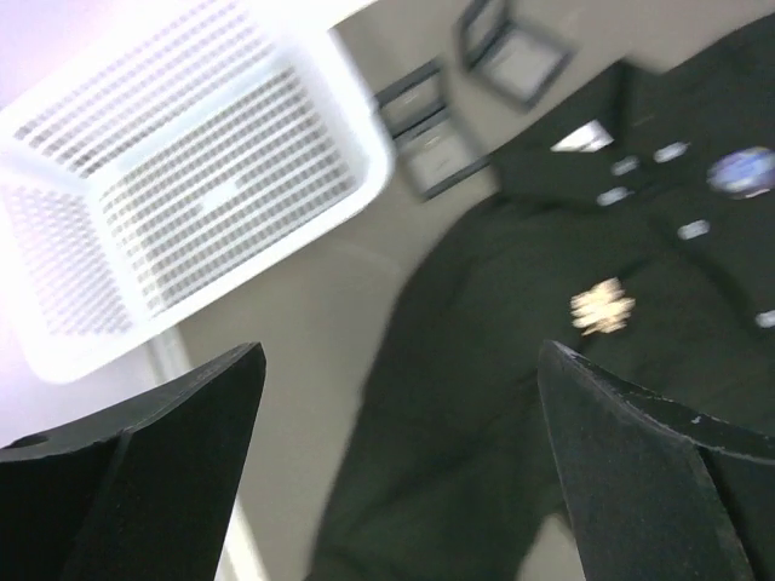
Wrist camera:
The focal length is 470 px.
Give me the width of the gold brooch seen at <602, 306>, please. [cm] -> 5.1 cm
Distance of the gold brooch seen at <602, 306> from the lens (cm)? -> 40.4 cm
